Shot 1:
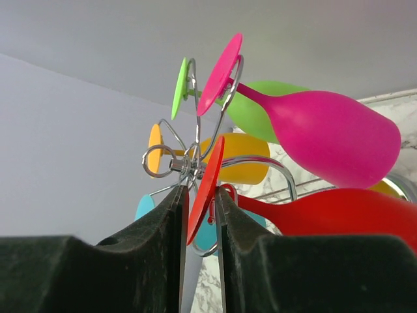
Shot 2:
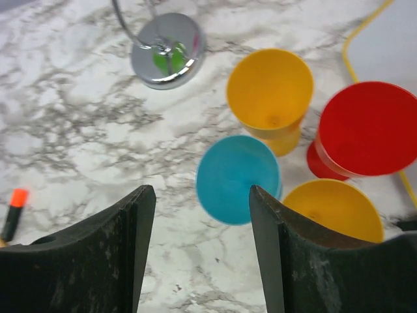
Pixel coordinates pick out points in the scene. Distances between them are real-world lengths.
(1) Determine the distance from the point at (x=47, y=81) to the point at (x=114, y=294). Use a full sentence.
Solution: Measured point to point, the point at (x=47, y=81) and the point at (x=114, y=294) are 62.0 centimeters apart.
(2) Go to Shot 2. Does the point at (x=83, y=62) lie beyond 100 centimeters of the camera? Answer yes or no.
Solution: No.
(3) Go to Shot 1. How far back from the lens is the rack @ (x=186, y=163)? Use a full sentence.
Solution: The camera is separated from the rack @ (x=186, y=163) by 27.1 centimeters.
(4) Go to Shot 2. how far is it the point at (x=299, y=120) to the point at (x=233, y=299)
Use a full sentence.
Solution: Taking depth into account, the point at (x=299, y=120) and the point at (x=233, y=299) are 28.6 centimeters apart.
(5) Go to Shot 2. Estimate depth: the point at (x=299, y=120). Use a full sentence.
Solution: The point at (x=299, y=120) is at a depth of 24.3 centimeters.
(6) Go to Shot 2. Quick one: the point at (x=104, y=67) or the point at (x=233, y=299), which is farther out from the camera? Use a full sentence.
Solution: Of the point at (x=233, y=299) and the point at (x=104, y=67), the more distant from the viewpoint is the point at (x=104, y=67).
